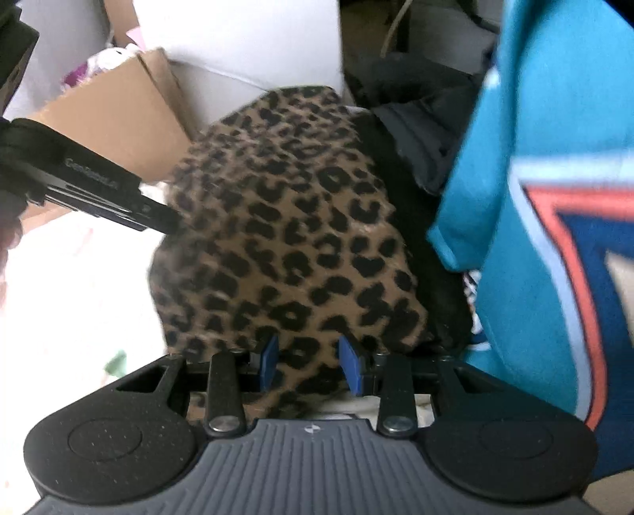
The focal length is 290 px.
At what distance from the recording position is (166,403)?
62mm

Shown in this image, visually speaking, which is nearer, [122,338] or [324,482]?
[324,482]

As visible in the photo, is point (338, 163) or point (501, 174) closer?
point (501, 174)

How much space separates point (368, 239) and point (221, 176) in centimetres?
14.2

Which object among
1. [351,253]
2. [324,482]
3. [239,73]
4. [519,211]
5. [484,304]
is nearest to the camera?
[324,482]

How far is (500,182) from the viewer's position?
11.4cm

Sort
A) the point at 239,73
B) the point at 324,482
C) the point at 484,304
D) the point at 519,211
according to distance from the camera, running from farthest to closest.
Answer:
1. the point at 239,73
2. the point at 484,304
3. the point at 519,211
4. the point at 324,482

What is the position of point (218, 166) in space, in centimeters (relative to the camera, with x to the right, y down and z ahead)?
(-9.3, -10.1, 25.6)

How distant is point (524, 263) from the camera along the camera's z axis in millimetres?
99

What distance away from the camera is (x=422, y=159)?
23.5cm

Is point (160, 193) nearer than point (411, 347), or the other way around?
point (411, 347)

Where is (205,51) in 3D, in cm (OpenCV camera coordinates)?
(-14.2, -28.4, 27.8)

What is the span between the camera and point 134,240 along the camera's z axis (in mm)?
340

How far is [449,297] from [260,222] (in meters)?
0.149

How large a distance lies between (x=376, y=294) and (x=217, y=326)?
0.350 ft

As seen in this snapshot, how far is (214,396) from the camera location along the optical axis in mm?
67

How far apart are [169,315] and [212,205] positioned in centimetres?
9.4

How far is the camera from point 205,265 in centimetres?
20.4

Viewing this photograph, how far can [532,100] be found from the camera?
6.7 cm

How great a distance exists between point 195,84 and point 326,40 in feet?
0.598

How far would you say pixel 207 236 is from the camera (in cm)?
21.3

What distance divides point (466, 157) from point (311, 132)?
7.34 inches

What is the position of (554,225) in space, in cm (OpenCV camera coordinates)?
(8.0, -1.6, 7.5)
